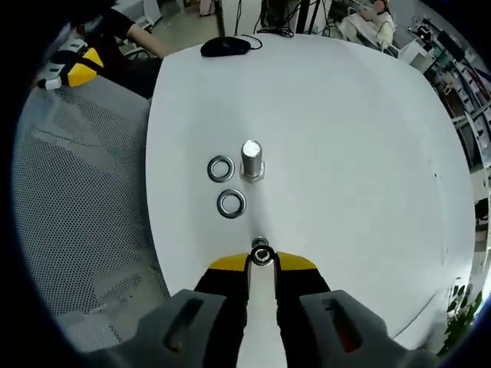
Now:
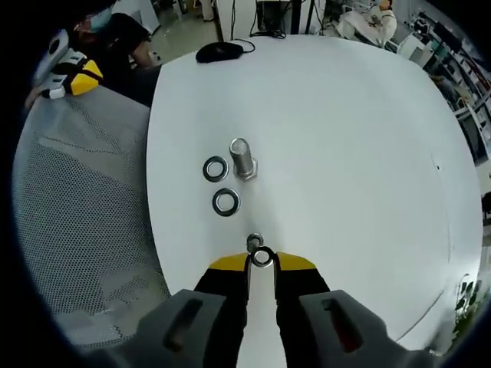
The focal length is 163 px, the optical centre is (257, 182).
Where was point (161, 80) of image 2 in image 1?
[163, 73]
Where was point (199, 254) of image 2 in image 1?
[201, 255]
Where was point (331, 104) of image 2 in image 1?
[337, 108]
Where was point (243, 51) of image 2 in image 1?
[250, 48]
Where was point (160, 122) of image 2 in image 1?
[161, 116]
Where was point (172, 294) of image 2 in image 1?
[172, 293]
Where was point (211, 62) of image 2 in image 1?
[216, 57]
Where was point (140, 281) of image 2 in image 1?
[138, 282]
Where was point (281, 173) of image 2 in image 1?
[287, 176]
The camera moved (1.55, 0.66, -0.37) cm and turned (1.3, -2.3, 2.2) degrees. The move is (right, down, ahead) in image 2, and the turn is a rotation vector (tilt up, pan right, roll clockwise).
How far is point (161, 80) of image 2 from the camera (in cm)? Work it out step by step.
In image 1: (163, 73)
Lens distortion: too large to triangulate
Estimated depth ≈ 28.4 cm
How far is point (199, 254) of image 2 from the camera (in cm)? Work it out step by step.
In image 1: (201, 255)
Lens distortion: too large to triangulate
Estimated depth ≈ 18.7 cm
